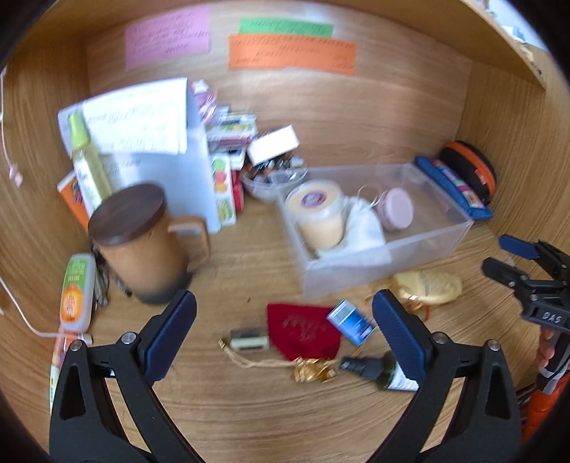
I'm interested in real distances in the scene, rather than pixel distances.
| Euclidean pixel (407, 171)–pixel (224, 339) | 38 centimeters. |
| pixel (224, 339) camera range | 20 centimeters. |
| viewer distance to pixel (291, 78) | 29 centimeters. |
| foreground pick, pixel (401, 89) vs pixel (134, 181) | Pixel (134, 181). |
